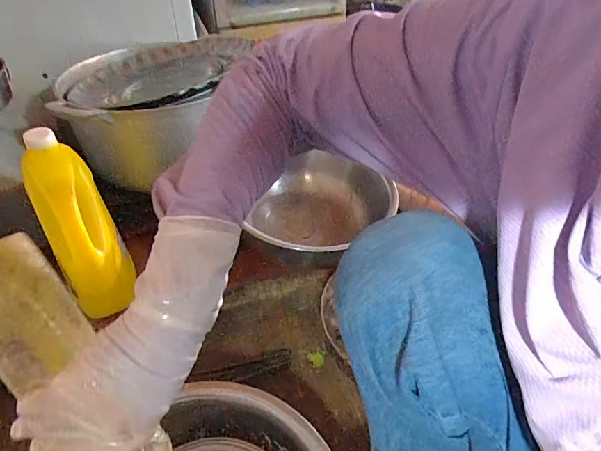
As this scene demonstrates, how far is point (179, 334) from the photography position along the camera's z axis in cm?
29.1

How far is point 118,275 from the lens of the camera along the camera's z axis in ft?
2.319

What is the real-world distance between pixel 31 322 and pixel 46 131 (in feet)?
1.445

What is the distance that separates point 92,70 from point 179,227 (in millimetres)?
839

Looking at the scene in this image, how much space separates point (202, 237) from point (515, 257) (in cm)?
21.0

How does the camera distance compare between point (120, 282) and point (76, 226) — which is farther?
point (120, 282)

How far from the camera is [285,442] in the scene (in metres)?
0.603

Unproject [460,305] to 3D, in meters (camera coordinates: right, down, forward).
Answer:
(0.108, 0.054, 0.276)

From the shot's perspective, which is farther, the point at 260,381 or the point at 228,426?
the point at 260,381

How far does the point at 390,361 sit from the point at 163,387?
0.165 metres

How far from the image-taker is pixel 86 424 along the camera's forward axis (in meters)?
0.275

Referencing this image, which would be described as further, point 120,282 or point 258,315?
point 258,315

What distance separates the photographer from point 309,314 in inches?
32.28

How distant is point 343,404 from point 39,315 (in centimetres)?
54.7

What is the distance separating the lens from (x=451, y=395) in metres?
0.271

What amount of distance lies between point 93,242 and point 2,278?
1.317 ft

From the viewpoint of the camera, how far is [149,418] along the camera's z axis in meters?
0.286

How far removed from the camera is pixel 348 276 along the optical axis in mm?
309

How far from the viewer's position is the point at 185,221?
0.987 ft

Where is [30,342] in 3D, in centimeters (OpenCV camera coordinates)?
(-19.2, 8.3, 29.0)

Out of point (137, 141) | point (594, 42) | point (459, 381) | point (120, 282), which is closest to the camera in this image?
point (594, 42)

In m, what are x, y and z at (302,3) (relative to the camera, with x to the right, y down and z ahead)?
(0.009, -0.841, 1.548)

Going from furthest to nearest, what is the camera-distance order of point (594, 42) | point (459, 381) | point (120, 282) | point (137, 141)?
point (137, 141) → point (120, 282) → point (459, 381) → point (594, 42)
